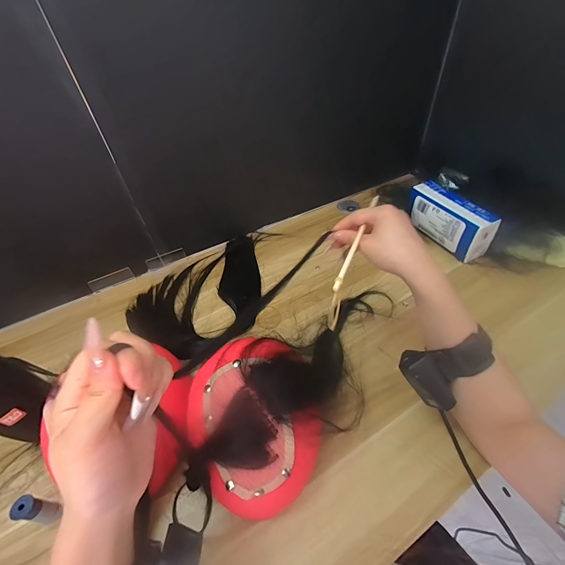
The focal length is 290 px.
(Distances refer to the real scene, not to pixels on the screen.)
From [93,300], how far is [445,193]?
2.483 feet

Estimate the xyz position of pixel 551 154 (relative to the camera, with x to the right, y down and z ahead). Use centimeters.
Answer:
(45.0, -21.4, 48.6)

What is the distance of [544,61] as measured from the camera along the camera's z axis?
1.390ft

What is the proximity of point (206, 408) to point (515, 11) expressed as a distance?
2.519 ft

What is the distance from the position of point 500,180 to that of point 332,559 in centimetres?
79.1

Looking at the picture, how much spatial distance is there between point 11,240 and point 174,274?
10.53 inches

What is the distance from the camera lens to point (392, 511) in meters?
0.35

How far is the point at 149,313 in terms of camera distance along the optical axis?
550mm

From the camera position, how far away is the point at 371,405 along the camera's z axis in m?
0.39

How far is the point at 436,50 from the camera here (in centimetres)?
71.0

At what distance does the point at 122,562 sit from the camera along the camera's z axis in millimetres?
197

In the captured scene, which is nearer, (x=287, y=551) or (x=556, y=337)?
(x=287, y=551)

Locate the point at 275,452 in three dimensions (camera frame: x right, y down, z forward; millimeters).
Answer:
(-7, 167, 285)

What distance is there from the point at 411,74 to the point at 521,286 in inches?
25.19

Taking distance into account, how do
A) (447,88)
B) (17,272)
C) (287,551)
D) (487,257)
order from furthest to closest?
(447,88)
(487,257)
(17,272)
(287,551)

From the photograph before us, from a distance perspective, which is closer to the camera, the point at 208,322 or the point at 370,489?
the point at 370,489

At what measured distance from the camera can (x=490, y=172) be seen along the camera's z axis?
2.265 feet

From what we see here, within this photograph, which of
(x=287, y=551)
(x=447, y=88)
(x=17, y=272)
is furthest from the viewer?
(x=447, y=88)

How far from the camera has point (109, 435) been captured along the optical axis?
17.6 centimetres

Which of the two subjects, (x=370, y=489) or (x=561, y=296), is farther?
(x=561, y=296)

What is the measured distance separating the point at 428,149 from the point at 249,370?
868mm

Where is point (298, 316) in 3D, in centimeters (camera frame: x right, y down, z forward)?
(2.8, 6.1, 52.5)

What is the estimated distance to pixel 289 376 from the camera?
0.38m
